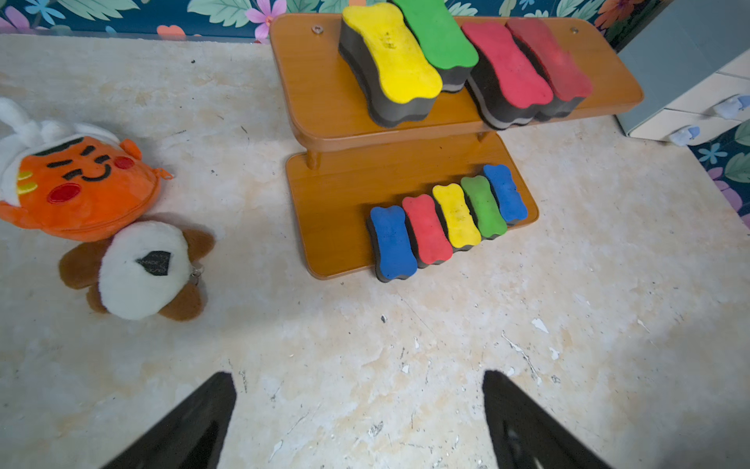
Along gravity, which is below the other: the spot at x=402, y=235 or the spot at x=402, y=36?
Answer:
spot at x=402, y=235
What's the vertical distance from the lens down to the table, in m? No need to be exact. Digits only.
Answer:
0.26
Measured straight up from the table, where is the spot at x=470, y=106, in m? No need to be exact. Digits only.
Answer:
0.15
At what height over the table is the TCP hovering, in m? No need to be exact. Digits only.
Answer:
0.15
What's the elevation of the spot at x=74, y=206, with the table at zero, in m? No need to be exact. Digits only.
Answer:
0.05
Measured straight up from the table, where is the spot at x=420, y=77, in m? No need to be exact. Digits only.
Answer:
0.17
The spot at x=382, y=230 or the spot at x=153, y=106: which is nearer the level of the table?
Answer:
spot at x=153, y=106
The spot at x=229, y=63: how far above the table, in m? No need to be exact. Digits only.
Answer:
0.00
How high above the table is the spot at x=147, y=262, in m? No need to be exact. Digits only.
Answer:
0.04
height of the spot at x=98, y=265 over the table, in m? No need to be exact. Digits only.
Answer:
0.03
